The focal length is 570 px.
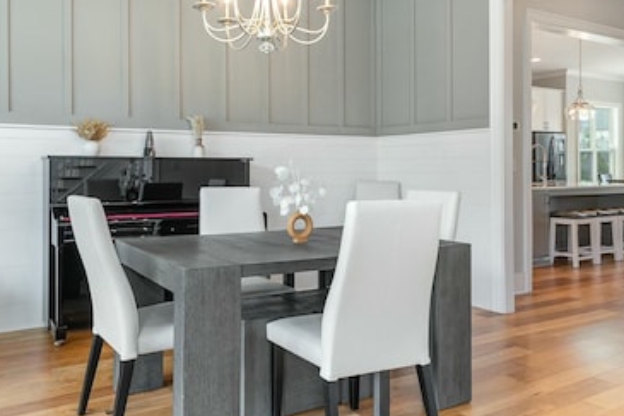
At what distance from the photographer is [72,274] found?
356cm

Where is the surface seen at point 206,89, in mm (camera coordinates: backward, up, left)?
(-4511, 954, 859)

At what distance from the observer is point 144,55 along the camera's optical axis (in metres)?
4.18

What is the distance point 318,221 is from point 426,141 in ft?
3.87

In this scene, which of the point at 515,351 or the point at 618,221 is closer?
the point at 515,351

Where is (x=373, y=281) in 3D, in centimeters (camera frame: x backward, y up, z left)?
(-202, -25, -20)

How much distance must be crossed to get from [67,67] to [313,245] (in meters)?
2.43

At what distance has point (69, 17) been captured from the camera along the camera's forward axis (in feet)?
12.5

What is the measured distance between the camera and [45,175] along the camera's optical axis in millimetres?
3695

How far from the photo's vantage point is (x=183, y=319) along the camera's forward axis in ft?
6.48

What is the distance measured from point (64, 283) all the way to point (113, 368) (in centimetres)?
92

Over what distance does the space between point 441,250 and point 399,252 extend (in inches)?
28.2

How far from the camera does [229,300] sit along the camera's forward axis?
2060 millimetres

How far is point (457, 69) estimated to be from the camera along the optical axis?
15.8ft

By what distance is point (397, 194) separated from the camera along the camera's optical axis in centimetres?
367

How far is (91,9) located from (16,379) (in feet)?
8.33

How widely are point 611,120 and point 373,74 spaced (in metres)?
8.82

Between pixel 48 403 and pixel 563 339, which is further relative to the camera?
pixel 563 339

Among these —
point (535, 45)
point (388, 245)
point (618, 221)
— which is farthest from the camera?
point (535, 45)

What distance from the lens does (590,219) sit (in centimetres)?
667

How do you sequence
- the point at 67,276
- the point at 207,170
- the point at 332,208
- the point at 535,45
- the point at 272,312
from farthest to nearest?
1. the point at 535,45
2. the point at 332,208
3. the point at 207,170
4. the point at 67,276
5. the point at 272,312

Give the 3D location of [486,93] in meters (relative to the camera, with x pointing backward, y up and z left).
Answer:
(-4.57, 0.90, -1.34)

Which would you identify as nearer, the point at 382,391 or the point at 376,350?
the point at 376,350
